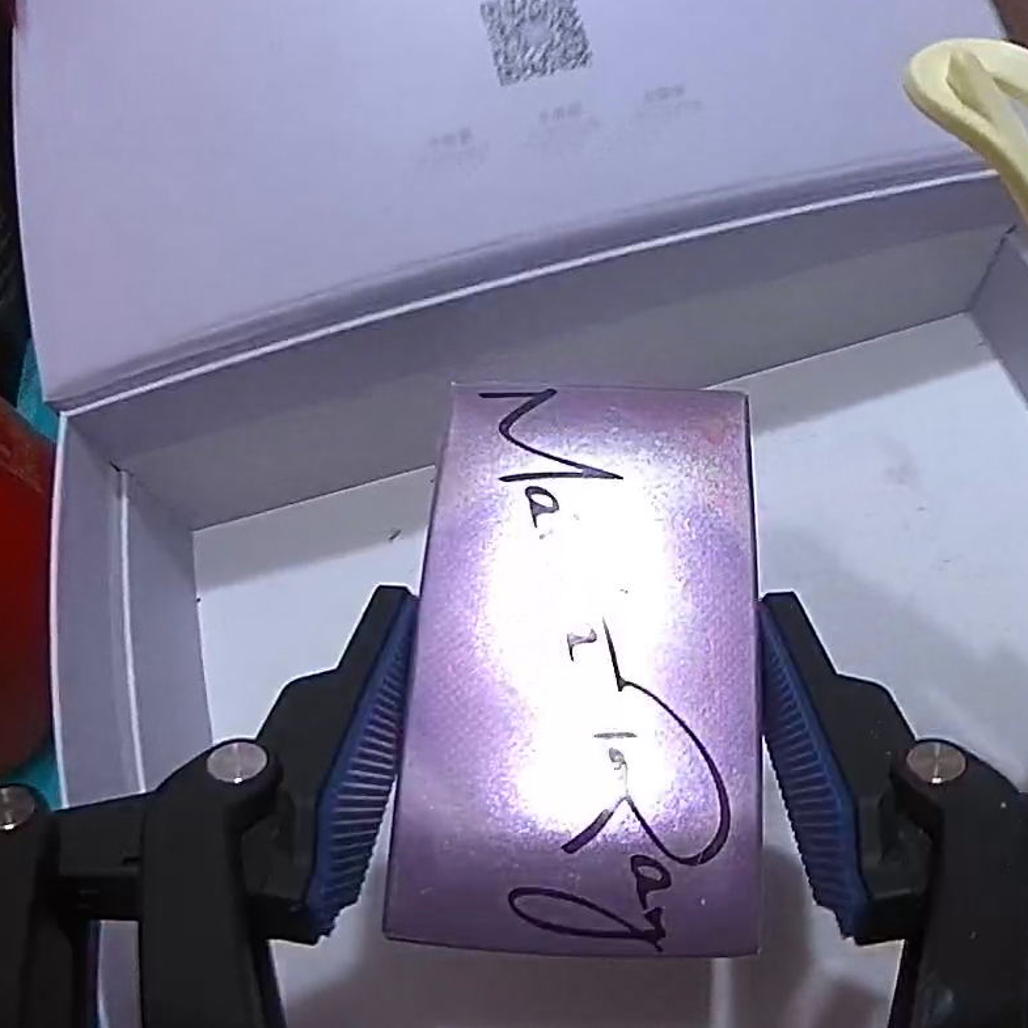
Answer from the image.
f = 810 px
**Question:** I want to know how far the lilac box located at (578, 774) is from the camera.
1. 5.8 cm 2. 9.9 cm
**Answer:** 2

**Question:** How far should the jaws open to grab the lilac box located at (578, 774)?
1. 4.8 cm 2. 2.9 cm
**Answer:** 1

